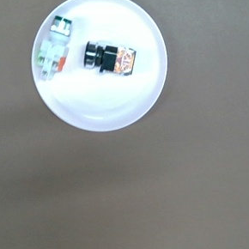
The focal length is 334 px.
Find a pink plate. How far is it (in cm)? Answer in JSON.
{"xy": [99, 110], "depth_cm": 48.4}
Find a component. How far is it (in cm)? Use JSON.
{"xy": [52, 52], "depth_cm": 43.2}
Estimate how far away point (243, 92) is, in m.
0.48
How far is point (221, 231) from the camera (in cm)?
53.4
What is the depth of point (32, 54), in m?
0.47
